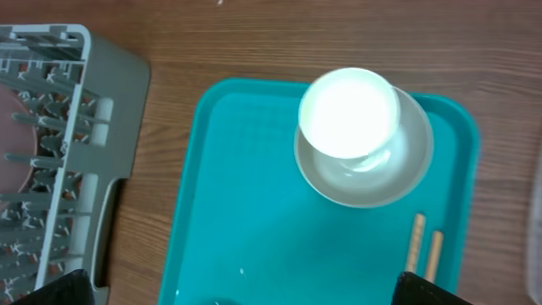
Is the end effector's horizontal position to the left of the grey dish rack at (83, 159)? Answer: No
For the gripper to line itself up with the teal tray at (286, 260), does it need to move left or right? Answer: right
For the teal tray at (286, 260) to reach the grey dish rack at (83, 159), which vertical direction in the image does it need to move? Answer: up
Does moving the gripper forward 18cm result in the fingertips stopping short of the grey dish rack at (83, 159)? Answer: Yes
